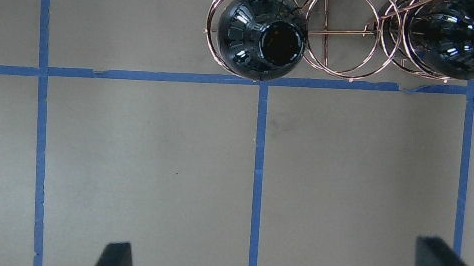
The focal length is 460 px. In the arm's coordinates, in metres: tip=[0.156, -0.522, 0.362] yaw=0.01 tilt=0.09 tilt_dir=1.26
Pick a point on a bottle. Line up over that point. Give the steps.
Bottle: pixel (261, 26)
Where the gripper would land: (239, 127)
Error right in the picture ≈ 0.007 m
Error up in the picture ≈ 0.089 m
Picture right, in the arm's axes = (cos(yaw), sin(yaw)) = (cos(0.01), sin(0.01)) = (1.000, 0.010)
Picture up, in the arm's axes = (-sin(yaw), cos(yaw)) = (-0.010, 1.000)
Move = error right × picture right + error up × picture up = 0.007 × (1.000, 0.010) + 0.089 × (-0.010, 1.000) = (0.006, 0.089) m
Goal = tip + move = (0.156, -0.522) + (0.006, 0.089) = (0.162, -0.433) m
Length of the move = √(0.006² + 0.089²) = 0.089 m
Already lined up (within 0.02 m)? 0.089 ≥ 0.02, so no
